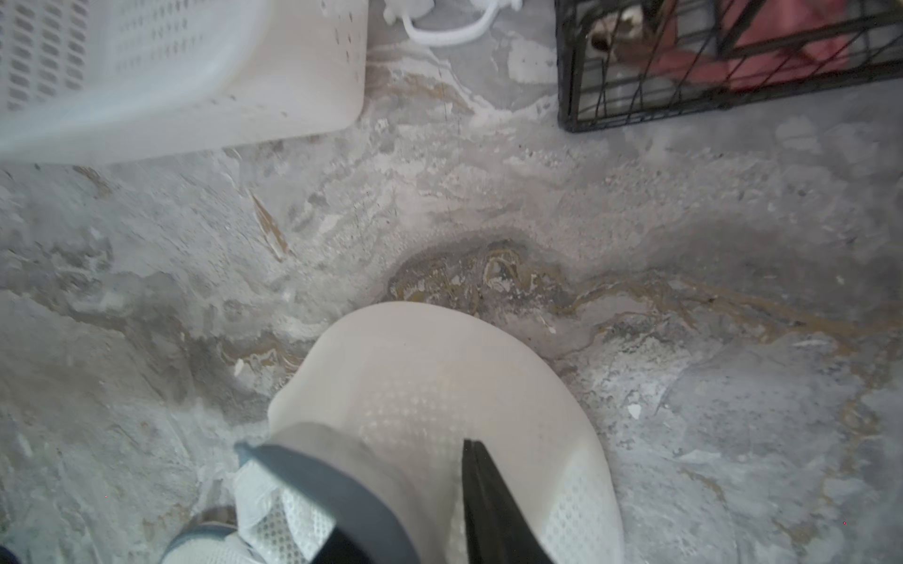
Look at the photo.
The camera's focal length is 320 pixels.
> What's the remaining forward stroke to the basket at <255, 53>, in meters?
0.050 m.
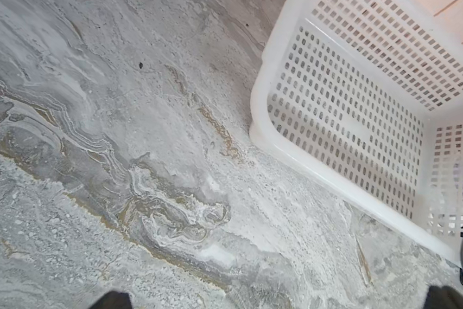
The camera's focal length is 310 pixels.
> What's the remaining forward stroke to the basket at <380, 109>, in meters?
0.346 m.
